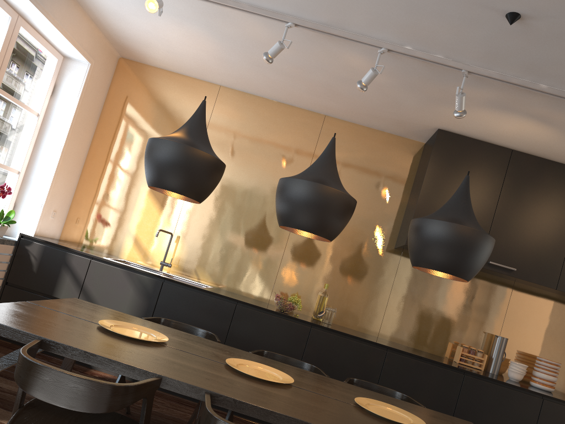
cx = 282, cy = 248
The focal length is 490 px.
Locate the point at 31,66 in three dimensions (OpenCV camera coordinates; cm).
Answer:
(-2342, -1696, 4546)

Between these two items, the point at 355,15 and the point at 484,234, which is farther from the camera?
the point at 355,15

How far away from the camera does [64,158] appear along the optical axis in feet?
14.5

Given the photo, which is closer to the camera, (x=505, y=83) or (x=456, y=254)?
(x=456, y=254)

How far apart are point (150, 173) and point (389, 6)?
63.9 inches

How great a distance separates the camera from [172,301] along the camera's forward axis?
3.96 meters

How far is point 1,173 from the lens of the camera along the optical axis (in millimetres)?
44844

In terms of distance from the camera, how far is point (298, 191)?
229 centimetres

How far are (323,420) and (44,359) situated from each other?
2830mm

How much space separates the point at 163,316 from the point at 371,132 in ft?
8.48

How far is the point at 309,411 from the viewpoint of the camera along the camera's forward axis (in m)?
2.00

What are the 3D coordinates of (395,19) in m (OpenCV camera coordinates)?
(0.65, -1.33, 2.83)

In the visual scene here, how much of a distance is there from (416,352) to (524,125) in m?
1.98

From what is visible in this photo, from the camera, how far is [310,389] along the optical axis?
243 cm

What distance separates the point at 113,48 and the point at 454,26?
3.30 metres

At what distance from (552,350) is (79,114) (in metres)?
4.85

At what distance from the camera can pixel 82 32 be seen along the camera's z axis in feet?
13.5

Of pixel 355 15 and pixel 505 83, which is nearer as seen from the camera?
pixel 355 15

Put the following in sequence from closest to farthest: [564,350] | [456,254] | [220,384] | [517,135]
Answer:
[220,384], [456,254], [517,135], [564,350]

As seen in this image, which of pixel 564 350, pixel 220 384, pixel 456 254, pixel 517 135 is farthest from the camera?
pixel 564 350

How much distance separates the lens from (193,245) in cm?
470

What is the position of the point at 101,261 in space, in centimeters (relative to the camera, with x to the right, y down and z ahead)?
(-150, 11, 403)

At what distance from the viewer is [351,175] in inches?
184
